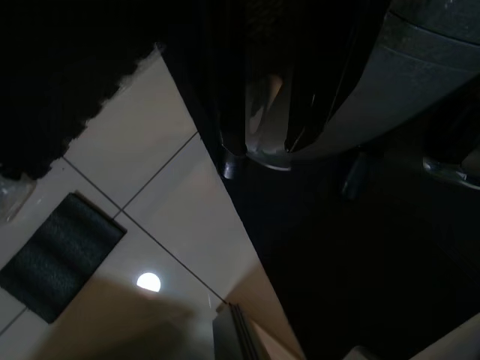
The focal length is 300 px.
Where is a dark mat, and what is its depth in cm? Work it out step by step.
Pixel: (60, 255)
Opposite edges: (21, 302), (99, 209)
Size in pixels = √((99 − 21)² + (302 − 209)²) = 121 px
True size ≈ 22.9 cm
Depth = focal length × true size / size in pixels = 300 × 22.9 / 121 = 56.8 cm
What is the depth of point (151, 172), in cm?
62.0
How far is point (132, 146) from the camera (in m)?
0.608
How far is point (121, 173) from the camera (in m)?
0.612
